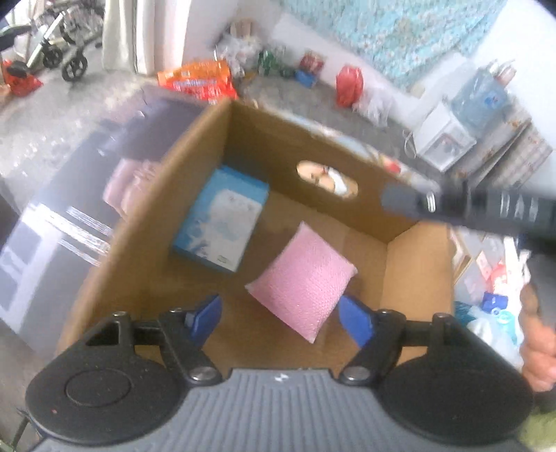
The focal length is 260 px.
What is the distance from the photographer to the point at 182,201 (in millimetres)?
224

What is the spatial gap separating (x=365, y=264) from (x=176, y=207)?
0.244 meters

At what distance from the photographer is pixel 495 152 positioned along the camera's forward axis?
1219 mm

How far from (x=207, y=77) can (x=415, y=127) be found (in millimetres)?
1385

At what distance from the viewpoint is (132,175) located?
0.341m

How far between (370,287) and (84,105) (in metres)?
1.395

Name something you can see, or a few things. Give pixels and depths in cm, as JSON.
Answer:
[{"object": "brown cardboard box", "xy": [413, 274], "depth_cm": 28.1}, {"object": "soft pink bubble-wrap pouch", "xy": [301, 278], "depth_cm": 27.4}]

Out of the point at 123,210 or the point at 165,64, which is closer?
the point at 123,210

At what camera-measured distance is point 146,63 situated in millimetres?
972

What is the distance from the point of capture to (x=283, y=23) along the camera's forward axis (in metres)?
1.202

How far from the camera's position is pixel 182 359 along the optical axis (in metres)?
0.068

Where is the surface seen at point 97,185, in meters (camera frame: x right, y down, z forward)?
(-0.278, -0.080, 0.315)

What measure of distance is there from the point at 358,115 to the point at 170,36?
1.177 m

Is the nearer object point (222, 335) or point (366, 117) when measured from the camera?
point (222, 335)

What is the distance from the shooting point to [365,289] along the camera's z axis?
318mm

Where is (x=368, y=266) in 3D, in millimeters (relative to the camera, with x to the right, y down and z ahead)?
(117, 38, 332)

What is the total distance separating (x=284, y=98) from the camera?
127.3cm

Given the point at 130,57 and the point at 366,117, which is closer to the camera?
the point at 130,57
